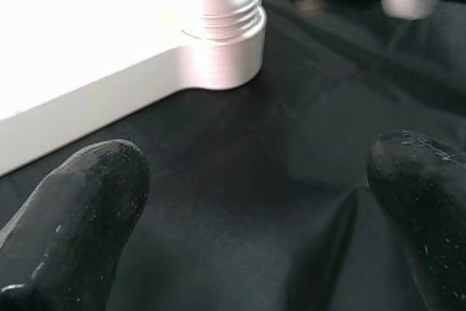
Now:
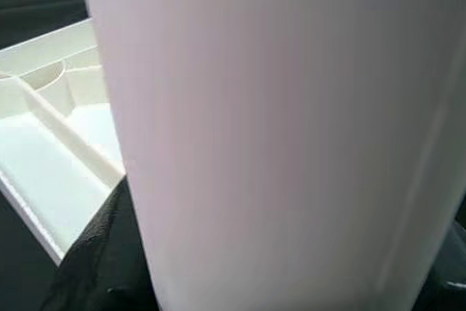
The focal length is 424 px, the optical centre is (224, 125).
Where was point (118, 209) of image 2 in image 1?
on the gripper
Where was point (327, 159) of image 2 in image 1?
out of view
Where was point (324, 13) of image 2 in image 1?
out of view
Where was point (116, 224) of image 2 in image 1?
on the gripper
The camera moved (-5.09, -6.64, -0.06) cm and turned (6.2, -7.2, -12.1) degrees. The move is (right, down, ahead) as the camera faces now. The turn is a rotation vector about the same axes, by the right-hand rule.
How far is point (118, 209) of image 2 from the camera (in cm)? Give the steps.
In image 1: it moves with the camera, so can't triangulate
Depth ≈ 6.9 cm
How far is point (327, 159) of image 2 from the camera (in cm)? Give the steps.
In image 1: out of view, so can't triangulate
Depth ≈ 5.0 cm
